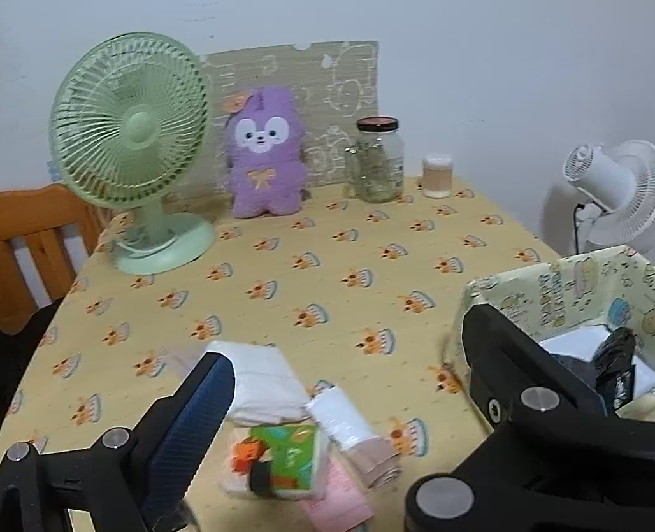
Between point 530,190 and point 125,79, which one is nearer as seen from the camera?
point 125,79

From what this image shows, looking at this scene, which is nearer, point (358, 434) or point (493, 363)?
point (493, 363)

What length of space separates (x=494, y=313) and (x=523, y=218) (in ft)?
2.97

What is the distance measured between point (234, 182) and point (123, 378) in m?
0.39

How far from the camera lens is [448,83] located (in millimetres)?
688

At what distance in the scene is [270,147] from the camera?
2.022ft

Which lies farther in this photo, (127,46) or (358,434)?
(127,46)

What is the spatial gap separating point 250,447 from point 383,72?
657 millimetres

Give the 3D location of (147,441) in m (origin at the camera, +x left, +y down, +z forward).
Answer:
(0.043, 0.041, 0.079)

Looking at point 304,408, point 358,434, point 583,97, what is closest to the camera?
point 358,434

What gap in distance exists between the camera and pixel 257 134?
61.8 cm

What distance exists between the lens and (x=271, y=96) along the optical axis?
63.3 cm

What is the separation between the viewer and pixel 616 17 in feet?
2.02

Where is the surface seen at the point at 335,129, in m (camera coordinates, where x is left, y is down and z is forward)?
(-0.011, -0.258, 0.712)

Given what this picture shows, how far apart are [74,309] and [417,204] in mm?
570

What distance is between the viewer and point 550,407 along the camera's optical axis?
0.06 meters

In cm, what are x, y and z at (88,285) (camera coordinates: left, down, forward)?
(36.0, 3.2, 51.1)

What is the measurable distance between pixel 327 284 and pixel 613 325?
330mm

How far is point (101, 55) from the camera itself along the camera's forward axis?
1.122 ft

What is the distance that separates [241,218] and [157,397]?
384 mm

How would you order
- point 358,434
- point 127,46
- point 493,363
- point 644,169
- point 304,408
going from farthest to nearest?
point 644,169 > point 127,46 > point 304,408 > point 358,434 > point 493,363

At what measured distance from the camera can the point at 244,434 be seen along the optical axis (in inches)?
10.59

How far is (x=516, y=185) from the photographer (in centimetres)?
82.6
